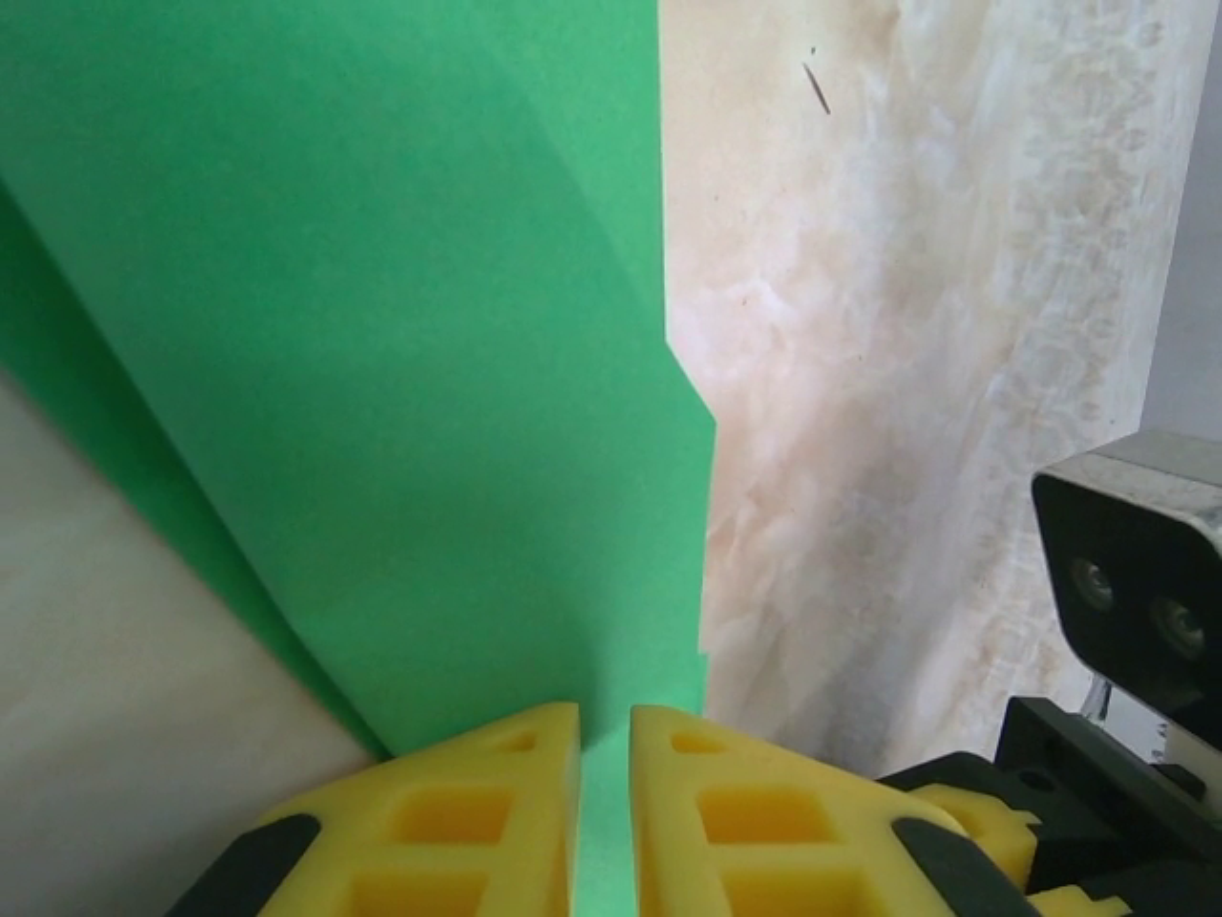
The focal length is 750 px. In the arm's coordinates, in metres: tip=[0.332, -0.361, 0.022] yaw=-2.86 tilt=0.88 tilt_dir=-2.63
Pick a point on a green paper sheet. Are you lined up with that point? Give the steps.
Green paper sheet: at (354, 230)
Spot straight below the gripper: (582, 726)
Offset right in the image ≈ -0.025 m
Offset up in the image ≈ 0.060 m
Image right, in the arm's axes = (cos(yaw), sin(yaw)) = (cos(-2.86), sin(-2.86)) = (-0.961, -0.278)
Image up, in the arm's axes = (-sin(yaw), cos(yaw)) = (0.278, -0.961)
Move = offset right · image right + offset up · image up = -0.025 · (-0.961, -0.278) + 0.060 · (0.278, -0.961) = (0.041, -0.051) m
New position = tip + move = (0.332, -0.361) + (0.041, -0.051) = (0.373, -0.412) m
Distance to move = √(0.041² + (-0.051)²) = 0.065 m
Lined up (within 0.02 m)? 0.065 ≥ 0.02, so no
